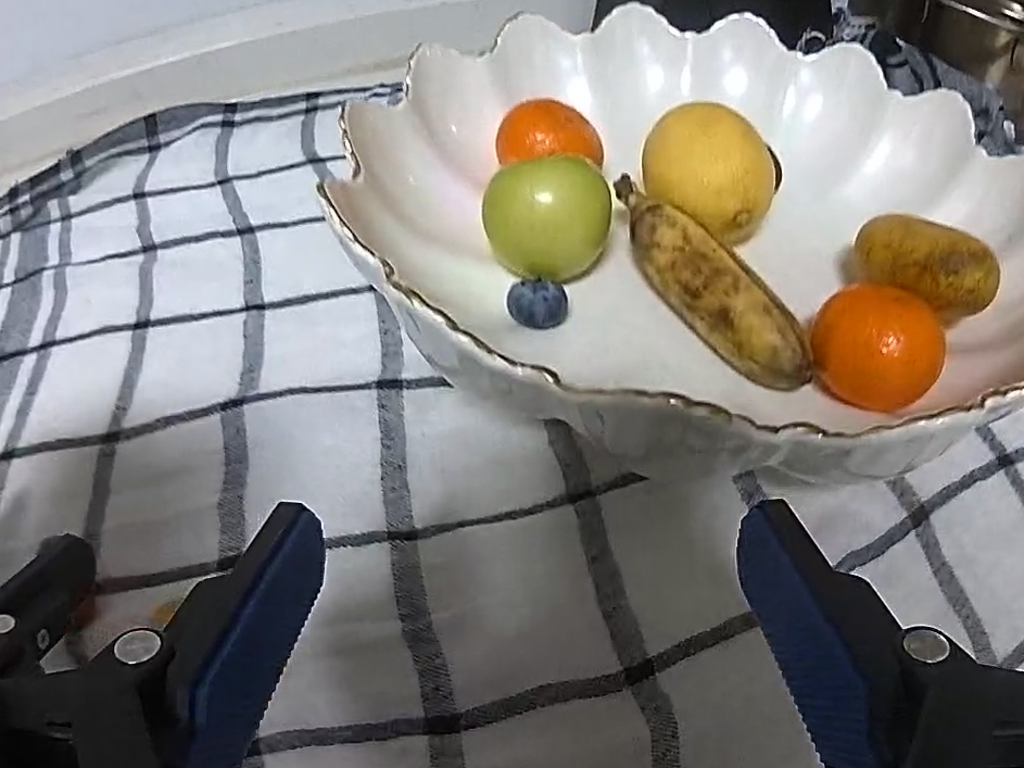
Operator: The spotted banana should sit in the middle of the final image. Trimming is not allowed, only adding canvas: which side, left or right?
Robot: Right
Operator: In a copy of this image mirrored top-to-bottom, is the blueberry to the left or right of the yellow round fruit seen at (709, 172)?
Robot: Left
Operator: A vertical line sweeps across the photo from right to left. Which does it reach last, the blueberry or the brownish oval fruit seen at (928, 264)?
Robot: The blueberry
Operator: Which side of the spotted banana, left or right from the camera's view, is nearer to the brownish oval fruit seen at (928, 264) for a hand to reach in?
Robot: Right
